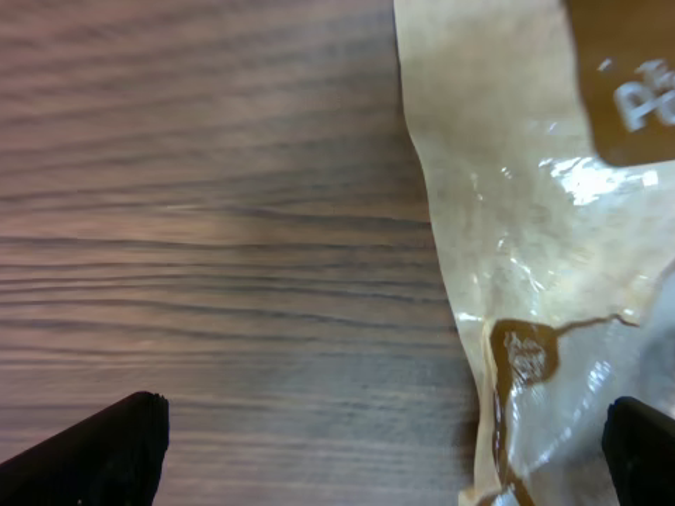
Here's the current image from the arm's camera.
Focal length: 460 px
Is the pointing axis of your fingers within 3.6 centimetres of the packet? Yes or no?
no
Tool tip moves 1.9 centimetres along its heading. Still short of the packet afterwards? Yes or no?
yes
